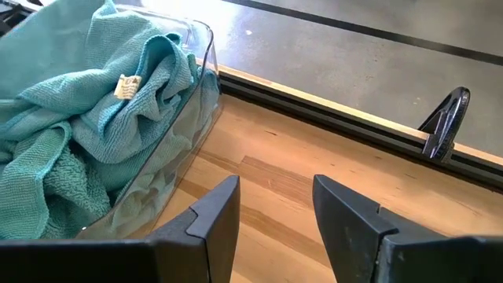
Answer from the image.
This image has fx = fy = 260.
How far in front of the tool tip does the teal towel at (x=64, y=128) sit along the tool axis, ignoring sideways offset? 4.0 inches.
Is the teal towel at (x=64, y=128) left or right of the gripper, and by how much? 6.6 inches to the left.
